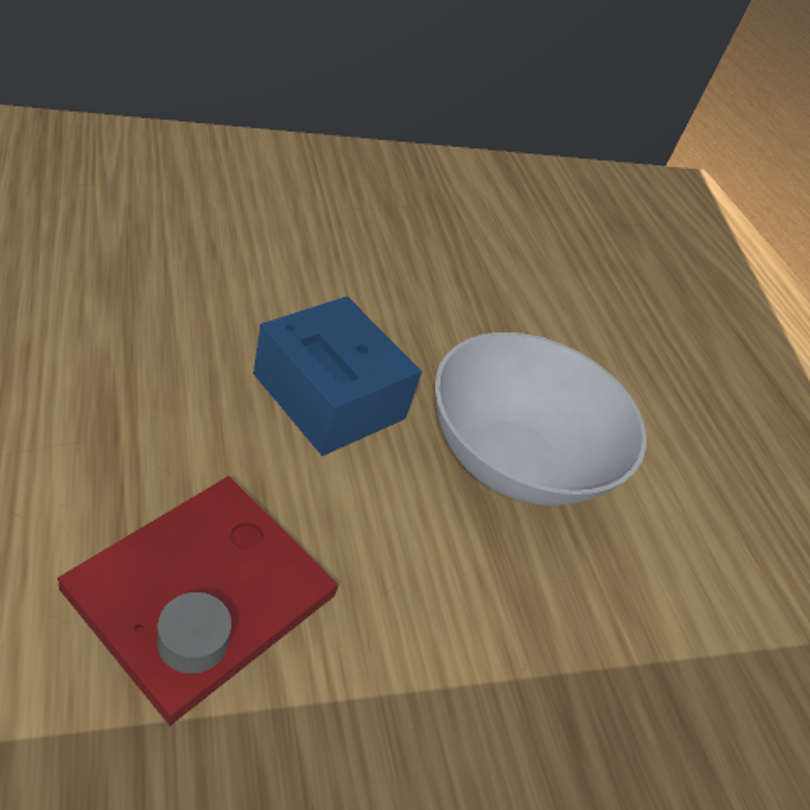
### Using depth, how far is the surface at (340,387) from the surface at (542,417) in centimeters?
17 centimeters.

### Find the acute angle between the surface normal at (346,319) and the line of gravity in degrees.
0 degrees.

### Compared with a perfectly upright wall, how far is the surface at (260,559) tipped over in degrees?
89 degrees.

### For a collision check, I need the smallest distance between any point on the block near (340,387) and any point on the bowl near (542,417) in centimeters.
1 centimeter.

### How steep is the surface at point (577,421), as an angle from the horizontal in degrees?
48 degrees.

